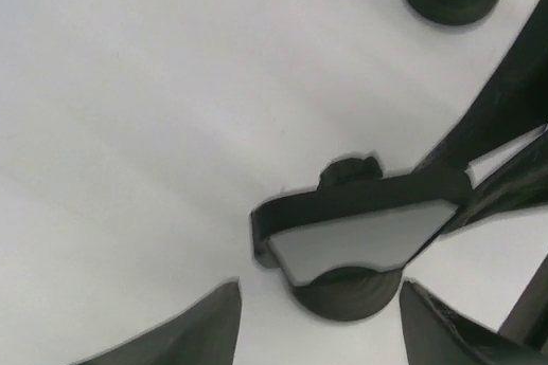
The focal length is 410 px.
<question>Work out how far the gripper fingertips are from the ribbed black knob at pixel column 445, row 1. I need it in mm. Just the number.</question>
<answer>416</answer>
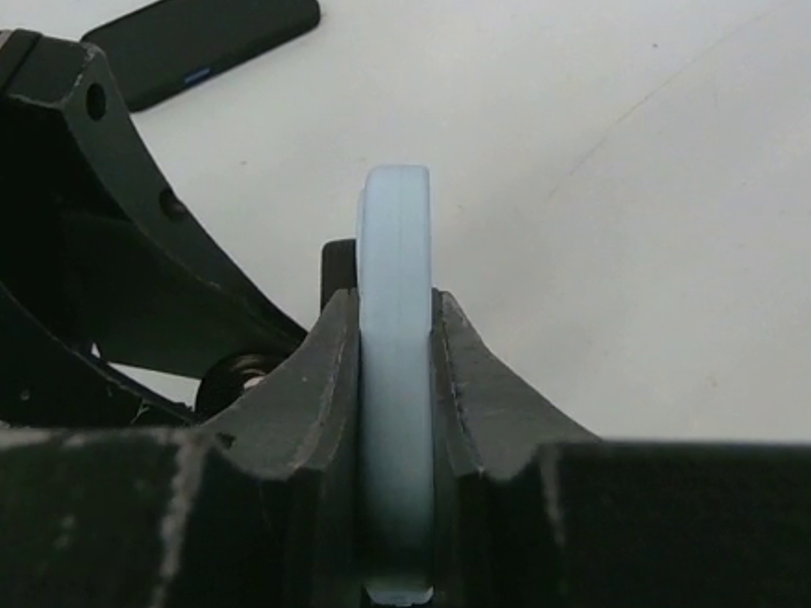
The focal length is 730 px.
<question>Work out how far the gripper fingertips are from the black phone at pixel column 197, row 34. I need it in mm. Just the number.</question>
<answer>389</answer>
